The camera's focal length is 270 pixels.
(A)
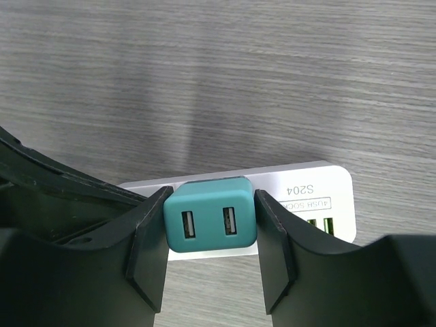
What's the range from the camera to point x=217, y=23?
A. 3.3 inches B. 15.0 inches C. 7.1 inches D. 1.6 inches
C
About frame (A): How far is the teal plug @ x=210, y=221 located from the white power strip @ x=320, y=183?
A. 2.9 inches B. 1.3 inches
A
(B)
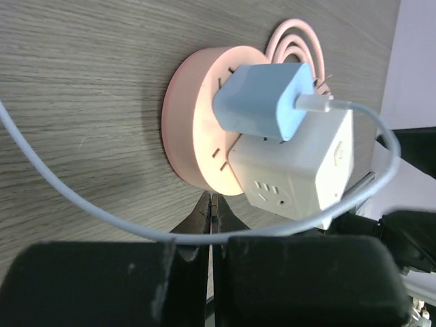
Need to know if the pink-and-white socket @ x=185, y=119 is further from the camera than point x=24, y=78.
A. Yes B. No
A
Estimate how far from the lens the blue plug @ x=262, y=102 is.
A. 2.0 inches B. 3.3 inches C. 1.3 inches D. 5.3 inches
D
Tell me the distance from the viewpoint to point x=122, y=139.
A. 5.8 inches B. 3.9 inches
A
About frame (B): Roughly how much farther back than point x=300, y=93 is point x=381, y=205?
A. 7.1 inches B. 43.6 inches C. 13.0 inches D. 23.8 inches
D
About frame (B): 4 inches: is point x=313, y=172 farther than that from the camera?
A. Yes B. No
A
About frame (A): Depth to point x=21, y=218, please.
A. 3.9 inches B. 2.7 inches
A
